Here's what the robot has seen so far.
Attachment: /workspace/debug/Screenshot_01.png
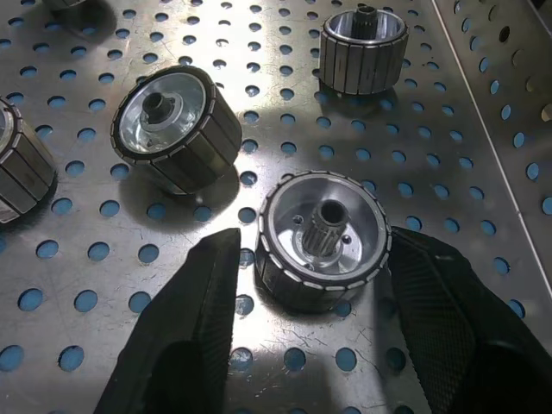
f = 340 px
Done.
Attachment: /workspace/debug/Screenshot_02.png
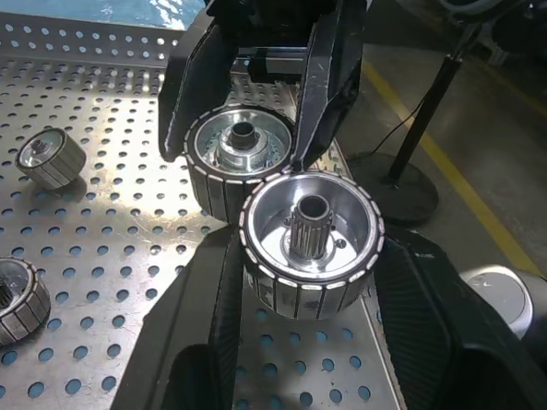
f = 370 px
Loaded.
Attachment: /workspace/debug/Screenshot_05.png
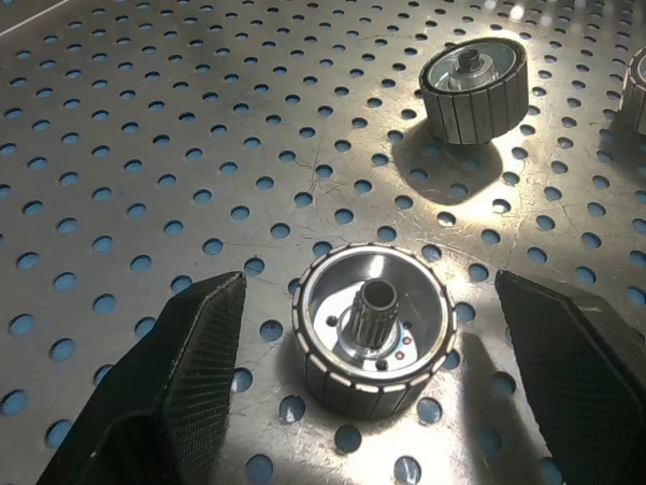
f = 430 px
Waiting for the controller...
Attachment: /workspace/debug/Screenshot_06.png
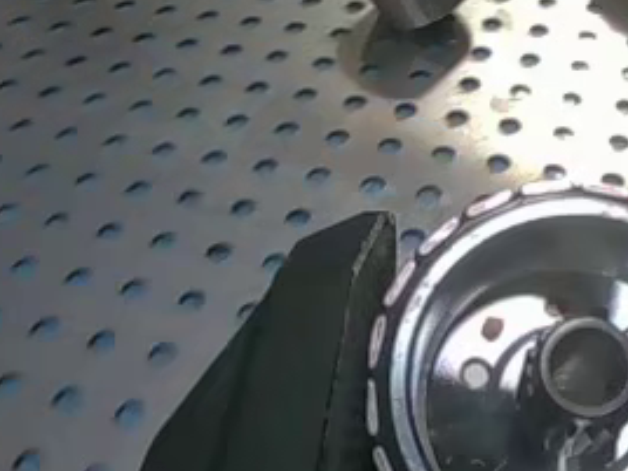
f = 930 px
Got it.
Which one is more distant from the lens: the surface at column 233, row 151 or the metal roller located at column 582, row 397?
the surface at column 233, row 151

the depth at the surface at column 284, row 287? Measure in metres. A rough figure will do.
~0.09 m

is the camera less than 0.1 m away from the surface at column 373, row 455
yes

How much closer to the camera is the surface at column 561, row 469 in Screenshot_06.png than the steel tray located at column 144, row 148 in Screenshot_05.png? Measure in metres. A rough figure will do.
0.07 m

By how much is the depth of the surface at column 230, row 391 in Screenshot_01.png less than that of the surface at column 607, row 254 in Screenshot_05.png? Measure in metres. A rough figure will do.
0.04 m

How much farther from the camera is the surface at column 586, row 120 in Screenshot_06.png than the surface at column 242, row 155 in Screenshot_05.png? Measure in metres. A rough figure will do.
0.09 m

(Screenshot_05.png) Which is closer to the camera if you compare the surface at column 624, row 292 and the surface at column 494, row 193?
the surface at column 624, row 292

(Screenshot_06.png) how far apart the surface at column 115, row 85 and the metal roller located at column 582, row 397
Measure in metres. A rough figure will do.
~0.22 m

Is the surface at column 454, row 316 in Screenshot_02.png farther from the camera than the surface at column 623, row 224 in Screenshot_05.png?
no

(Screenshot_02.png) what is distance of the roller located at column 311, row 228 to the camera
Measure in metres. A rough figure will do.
~0.09 m

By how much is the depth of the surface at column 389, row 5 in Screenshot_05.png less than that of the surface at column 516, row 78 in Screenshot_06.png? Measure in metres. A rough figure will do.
0.04 m

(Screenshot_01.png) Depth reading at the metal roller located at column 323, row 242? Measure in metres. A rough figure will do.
~0.10 m

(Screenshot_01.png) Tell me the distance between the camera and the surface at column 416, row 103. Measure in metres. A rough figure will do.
~0.15 m

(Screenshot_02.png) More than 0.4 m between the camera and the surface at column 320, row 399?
no

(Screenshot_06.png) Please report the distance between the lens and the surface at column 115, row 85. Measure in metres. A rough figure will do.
~0.28 m

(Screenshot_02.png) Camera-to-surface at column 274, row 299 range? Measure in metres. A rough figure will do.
~0.10 m

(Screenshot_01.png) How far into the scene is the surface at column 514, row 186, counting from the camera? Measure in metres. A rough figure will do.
~0.13 m

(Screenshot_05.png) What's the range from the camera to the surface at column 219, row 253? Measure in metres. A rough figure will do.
~0.13 m

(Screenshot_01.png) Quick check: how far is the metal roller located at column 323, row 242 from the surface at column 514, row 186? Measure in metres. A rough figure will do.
~0.09 m

